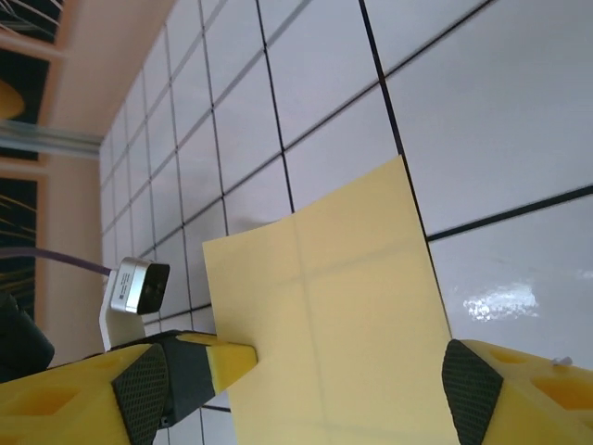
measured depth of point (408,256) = 201 mm
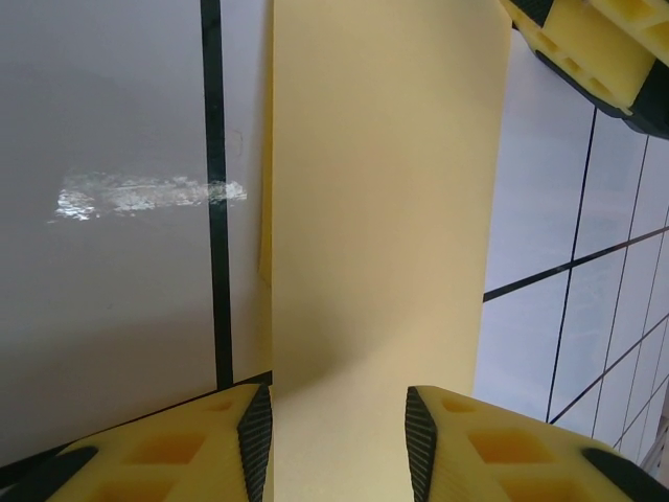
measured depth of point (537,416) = 230 mm
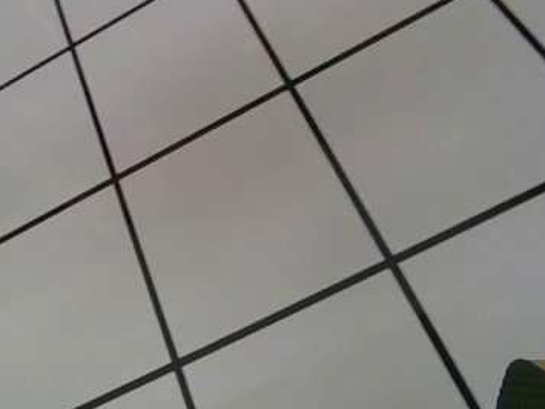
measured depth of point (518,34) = 279 mm
